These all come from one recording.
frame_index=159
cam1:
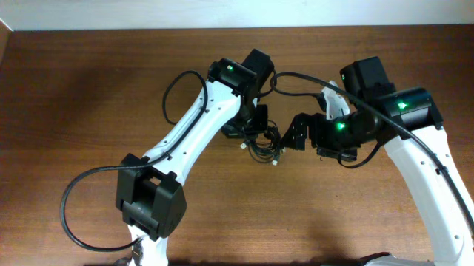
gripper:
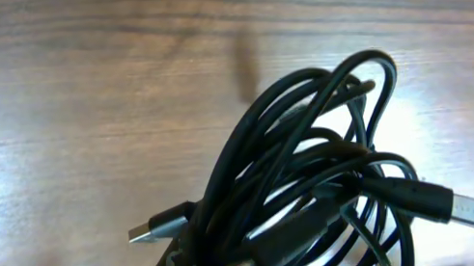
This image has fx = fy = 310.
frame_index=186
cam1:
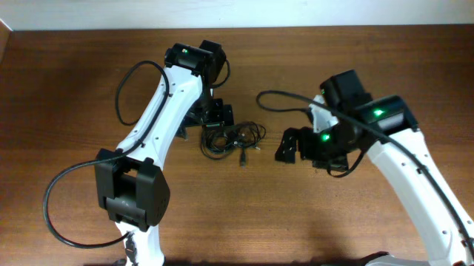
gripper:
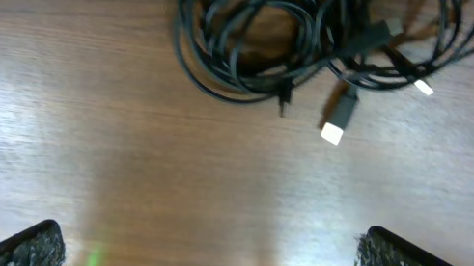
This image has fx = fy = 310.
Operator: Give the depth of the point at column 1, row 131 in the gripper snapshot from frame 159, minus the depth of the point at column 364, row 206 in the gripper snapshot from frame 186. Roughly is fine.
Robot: -9 centimetres
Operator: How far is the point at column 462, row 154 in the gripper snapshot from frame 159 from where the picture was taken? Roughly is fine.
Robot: Around 31 centimetres
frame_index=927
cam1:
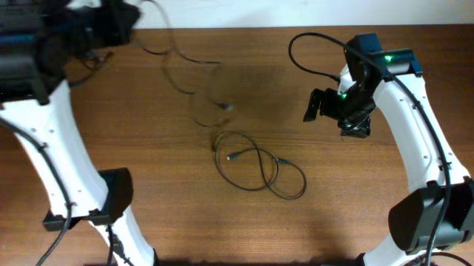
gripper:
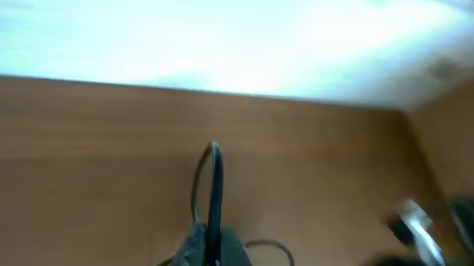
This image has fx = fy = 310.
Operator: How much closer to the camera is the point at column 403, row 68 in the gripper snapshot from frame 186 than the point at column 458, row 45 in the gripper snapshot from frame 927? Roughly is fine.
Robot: 57 centimetres
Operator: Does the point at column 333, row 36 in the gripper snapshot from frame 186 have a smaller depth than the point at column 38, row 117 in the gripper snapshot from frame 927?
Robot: Yes
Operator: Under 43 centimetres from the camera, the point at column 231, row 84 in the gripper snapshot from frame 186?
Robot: Yes
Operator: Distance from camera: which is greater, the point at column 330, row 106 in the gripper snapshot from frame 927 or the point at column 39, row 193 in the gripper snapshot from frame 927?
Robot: The point at column 330, row 106 in the gripper snapshot from frame 927
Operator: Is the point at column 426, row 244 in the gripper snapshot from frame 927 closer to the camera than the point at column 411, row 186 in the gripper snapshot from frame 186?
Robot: No
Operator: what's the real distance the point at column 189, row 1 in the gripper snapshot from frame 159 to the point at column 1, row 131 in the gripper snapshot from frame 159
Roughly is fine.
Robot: Around 15 centimetres
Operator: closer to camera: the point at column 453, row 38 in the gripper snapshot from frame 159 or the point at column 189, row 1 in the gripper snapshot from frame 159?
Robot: The point at column 189, row 1 in the gripper snapshot from frame 159
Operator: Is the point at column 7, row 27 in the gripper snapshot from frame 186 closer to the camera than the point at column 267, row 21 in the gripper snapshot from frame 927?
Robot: Yes
